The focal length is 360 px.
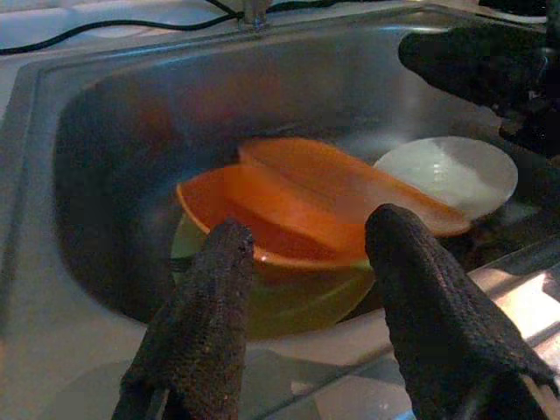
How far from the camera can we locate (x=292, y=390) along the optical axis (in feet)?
0.338

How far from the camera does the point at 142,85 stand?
352 mm

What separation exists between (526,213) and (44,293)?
0.431 m

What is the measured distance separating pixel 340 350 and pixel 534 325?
66mm

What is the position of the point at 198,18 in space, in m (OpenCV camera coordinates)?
(-0.104, -0.239, 0.426)

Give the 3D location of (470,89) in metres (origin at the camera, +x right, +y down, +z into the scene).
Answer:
(0.107, -0.070, 0.198)

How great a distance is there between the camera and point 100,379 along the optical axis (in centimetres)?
11.4

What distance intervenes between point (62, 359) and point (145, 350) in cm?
8.3

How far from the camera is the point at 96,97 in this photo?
12.47 inches

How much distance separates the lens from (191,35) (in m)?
0.417

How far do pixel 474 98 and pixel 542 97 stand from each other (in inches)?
1.30

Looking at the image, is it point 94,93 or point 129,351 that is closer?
point 129,351

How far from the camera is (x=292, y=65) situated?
0.426m

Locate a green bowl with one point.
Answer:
[289,298]

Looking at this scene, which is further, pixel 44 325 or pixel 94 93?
pixel 94 93

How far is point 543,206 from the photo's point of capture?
37.5 cm

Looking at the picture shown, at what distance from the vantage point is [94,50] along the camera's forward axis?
0.378 metres

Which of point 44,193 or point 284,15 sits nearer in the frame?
point 44,193
